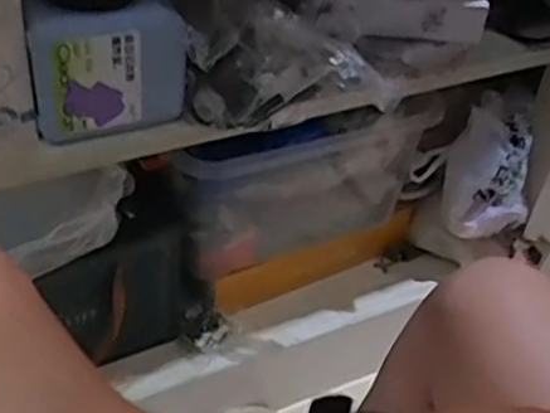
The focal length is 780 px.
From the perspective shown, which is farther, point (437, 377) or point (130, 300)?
point (130, 300)

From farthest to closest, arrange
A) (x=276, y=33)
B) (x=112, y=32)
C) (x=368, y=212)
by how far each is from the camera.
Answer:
(x=368, y=212) → (x=276, y=33) → (x=112, y=32)

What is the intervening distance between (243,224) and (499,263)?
1.195 ft

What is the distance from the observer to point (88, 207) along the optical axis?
68.7 centimetres

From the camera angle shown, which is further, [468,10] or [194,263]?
[194,263]

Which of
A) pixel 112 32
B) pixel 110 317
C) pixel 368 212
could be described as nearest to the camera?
pixel 112 32

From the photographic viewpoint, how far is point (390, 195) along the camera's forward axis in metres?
0.999

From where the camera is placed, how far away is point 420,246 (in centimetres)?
104.9

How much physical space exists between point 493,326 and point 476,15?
0.279m

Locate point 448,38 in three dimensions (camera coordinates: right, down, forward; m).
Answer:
(0.159, -0.154, 0.720)

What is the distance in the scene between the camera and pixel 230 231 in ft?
2.871

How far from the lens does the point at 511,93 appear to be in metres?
0.893

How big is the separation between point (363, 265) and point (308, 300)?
9.5 centimetres

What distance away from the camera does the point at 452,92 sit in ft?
2.679

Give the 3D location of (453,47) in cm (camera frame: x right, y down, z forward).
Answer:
(16.7, -14.9, 73.2)

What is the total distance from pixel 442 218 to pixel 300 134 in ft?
1.071

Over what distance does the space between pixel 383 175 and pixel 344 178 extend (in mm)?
69

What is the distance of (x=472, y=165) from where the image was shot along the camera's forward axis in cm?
89.6

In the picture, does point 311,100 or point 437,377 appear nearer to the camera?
point 437,377

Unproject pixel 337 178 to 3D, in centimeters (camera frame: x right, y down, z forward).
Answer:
(7.3, -3.3, 90.6)

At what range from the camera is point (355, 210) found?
39.50 inches

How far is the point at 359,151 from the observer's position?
0.874 meters

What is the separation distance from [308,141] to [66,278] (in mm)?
283
